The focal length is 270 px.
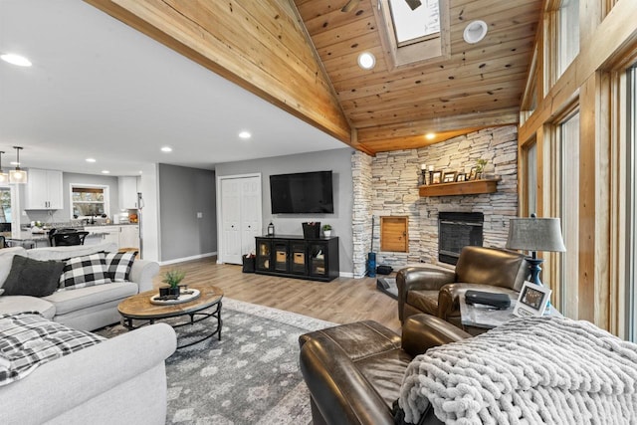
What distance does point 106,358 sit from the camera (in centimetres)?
119

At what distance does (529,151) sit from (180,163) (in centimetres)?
640

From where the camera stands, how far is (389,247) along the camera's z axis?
206 inches

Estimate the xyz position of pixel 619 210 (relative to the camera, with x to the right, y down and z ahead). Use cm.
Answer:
(159, -1, 144)

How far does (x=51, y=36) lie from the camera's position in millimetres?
1676

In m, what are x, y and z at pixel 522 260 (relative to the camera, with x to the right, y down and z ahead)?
(1.69, 0.40, 2.27)

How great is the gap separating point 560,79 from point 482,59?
1238 millimetres

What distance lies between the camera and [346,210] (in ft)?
15.9

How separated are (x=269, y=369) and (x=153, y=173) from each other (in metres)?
5.56

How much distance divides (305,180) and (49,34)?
3718mm

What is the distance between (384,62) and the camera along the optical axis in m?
3.31

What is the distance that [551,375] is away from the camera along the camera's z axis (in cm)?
60

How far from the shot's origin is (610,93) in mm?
1493

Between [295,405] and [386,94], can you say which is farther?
[386,94]

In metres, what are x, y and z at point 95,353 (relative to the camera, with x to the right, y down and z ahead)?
(-0.97, 0.62, 1.19)

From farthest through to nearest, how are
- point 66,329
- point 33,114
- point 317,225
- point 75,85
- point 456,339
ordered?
point 317,225 > point 33,114 > point 75,85 > point 66,329 > point 456,339

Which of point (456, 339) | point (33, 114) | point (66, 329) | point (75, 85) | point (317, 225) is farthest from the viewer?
point (317, 225)

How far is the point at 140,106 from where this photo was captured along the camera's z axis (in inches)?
110

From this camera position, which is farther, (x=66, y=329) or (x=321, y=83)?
(x=321, y=83)

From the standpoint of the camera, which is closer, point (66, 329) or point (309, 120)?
point (66, 329)

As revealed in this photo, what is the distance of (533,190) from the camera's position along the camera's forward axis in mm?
3188

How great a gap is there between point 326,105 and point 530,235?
9.35 feet

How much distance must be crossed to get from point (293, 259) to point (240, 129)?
2364 mm
